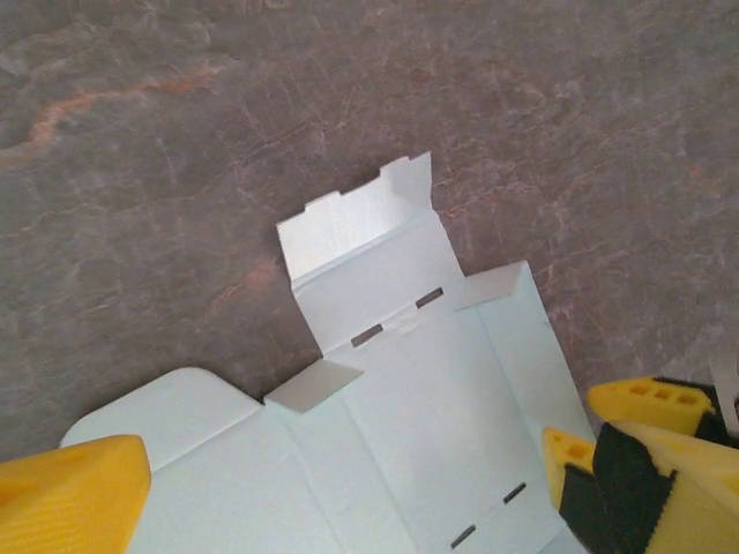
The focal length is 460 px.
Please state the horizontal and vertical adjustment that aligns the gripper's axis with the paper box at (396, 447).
Go 1.6 cm to the right and 13.2 cm down.
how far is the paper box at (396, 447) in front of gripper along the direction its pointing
12.6 cm from the fingertips.
